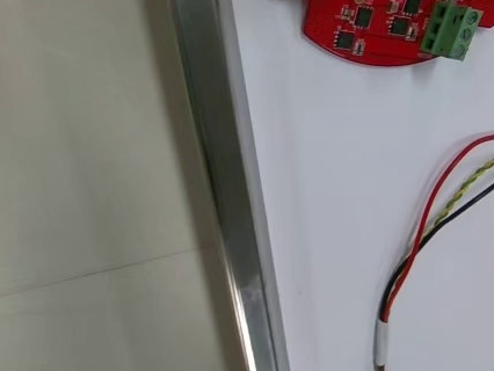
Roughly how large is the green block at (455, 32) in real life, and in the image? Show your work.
Physical size ≈ 1.5 cm
Edge pixels: (429, 23), (472, 38)
Size in pixels = sqrt((472 - 429)^2 + (38 - 23)^2) = 46 px
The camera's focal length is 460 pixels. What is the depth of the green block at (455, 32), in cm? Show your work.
Distance from the camera = focal length * physical size / size in pixels = 460 * 1.5 / 46 = 15.0 cm
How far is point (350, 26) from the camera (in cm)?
15.1
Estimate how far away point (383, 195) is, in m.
0.183
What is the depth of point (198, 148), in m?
0.152
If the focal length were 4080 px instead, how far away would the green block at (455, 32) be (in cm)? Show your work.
Distance from the camera = focal length * physical size / size in pixels = 4080 * 1.5 / 46 = 133.0 cm
